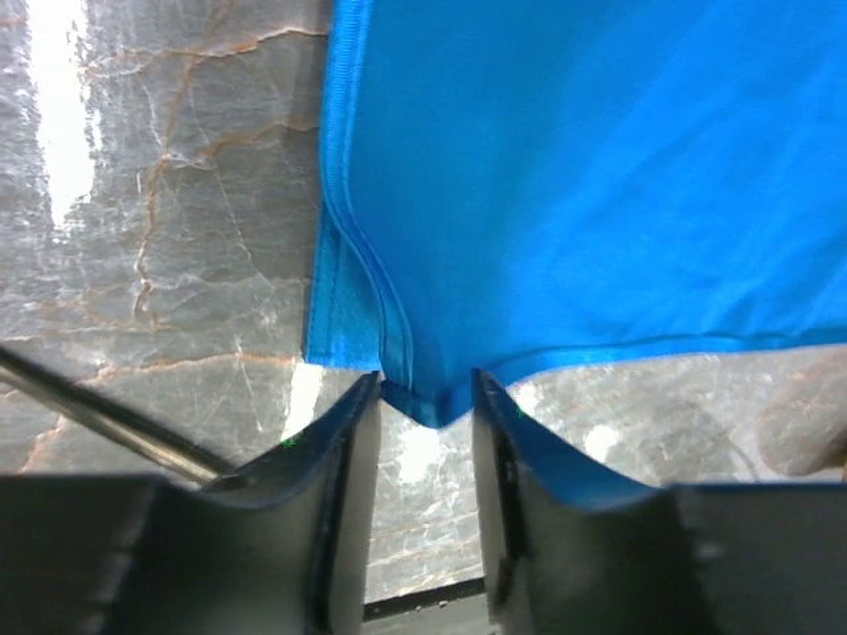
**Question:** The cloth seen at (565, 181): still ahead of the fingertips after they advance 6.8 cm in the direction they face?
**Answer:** no

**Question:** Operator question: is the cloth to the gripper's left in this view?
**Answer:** no

